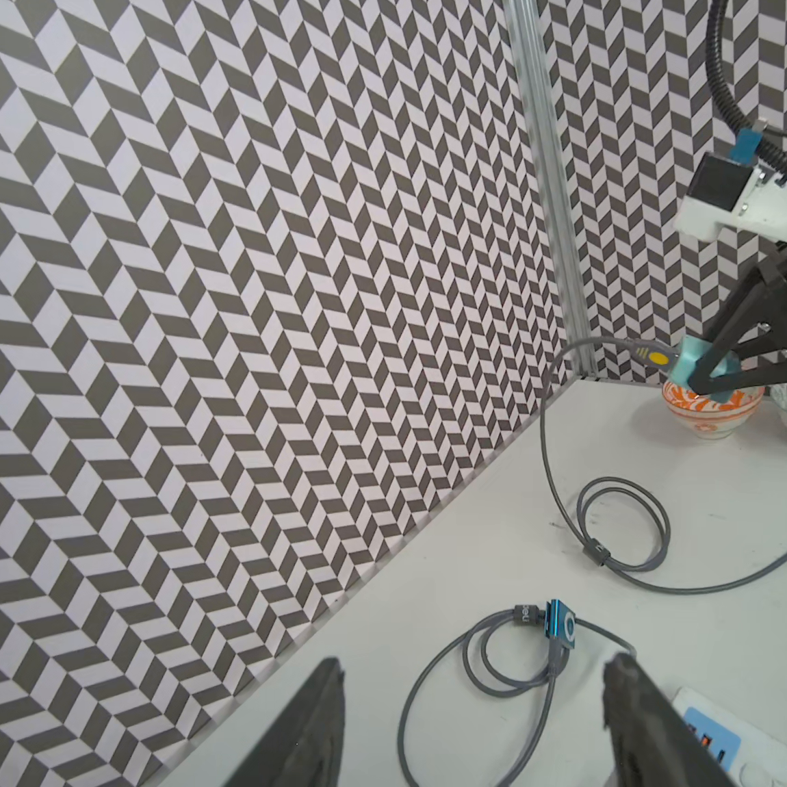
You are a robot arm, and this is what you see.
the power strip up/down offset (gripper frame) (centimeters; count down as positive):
23
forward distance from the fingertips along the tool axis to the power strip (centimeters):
11
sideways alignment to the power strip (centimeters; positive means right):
19
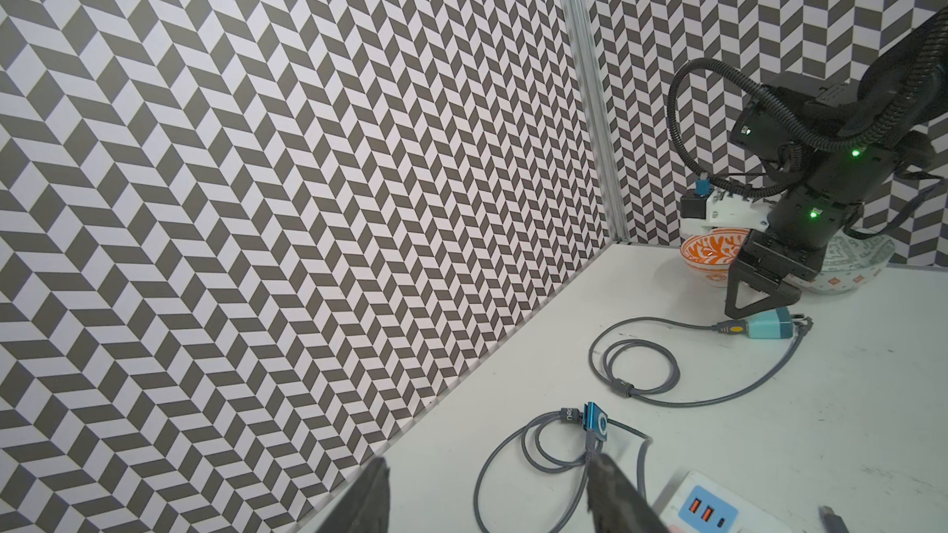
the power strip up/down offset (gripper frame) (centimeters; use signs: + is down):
24
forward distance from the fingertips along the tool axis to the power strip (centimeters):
11
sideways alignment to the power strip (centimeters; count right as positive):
21
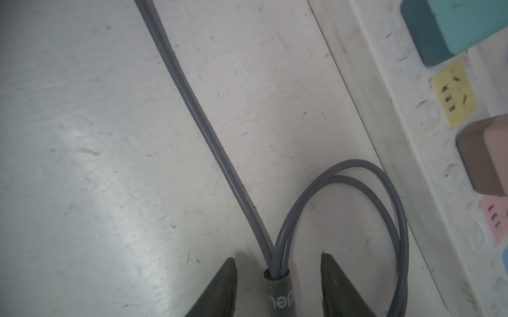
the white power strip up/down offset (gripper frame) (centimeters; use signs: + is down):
-8
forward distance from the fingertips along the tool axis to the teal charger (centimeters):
5
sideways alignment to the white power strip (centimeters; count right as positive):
7
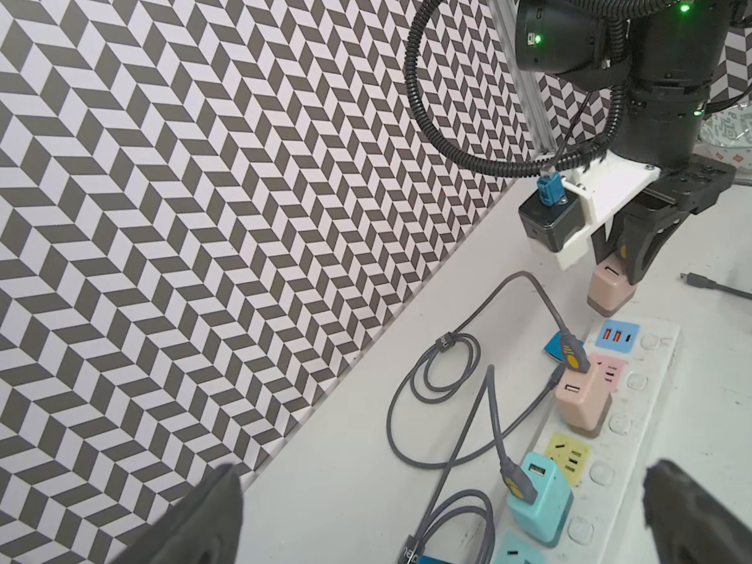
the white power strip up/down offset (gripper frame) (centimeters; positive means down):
22
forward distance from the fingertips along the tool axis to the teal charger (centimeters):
11
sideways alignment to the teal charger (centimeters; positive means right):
8
